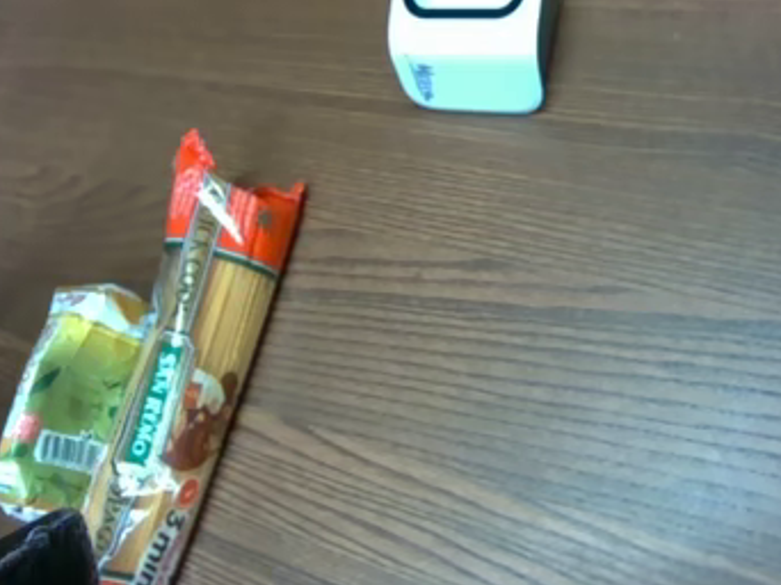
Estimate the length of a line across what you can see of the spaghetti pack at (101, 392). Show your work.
Physical size ~ 11.8 cm
Opposite edges: (29, 366), (224, 438)
Size in pixels = sqrt((224 - 29)**2 + (438 - 366)**2) = 208 px
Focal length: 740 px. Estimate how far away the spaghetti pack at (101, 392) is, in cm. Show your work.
Distance from the camera = focal length * physical size / size in pixels = 740 * 11.8 / 208 = 42.0 cm
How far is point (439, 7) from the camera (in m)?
0.42
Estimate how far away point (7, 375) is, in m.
0.50
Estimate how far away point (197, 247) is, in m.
0.42
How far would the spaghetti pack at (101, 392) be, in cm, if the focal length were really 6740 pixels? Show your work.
Distance from the camera = focal length * physical size / size in pixels = 6740 * 11.8 / 208 = 382.4 cm
